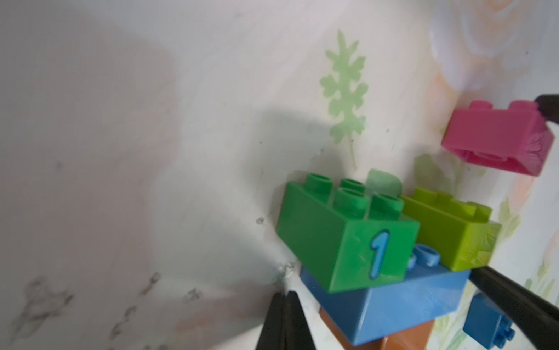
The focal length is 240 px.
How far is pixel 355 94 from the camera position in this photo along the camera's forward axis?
0.295ft

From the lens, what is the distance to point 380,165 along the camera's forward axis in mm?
105

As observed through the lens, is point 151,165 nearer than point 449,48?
Yes

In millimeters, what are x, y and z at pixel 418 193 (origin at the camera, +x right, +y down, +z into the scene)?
(69, 8, 116)

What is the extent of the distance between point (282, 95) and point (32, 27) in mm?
58

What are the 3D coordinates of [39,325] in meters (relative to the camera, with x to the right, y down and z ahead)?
(-0.062, 0.036, 0.064)

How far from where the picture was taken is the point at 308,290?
104 mm

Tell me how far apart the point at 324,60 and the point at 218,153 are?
0.046m

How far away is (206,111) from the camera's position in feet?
0.225

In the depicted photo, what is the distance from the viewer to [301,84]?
0.259 feet

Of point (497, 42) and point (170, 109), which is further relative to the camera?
point (497, 42)

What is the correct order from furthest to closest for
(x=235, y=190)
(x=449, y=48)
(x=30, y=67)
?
(x=449, y=48), (x=235, y=190), (x=30, y=67)

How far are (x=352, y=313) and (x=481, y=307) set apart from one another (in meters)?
0.189

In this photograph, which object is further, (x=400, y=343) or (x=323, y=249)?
(x=400, y=343)

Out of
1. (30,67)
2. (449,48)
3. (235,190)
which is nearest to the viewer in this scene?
(30,67)

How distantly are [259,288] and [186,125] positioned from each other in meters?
0.062

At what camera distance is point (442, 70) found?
0.357 feet

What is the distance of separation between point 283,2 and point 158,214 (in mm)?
68

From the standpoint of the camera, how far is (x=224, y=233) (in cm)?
8.1

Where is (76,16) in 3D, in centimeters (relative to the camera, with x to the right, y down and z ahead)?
(-4.4, -3.2, 5.2)

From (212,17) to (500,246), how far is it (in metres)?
0.258

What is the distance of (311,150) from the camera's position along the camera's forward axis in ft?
0.285

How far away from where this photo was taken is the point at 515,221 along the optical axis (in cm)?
19.7
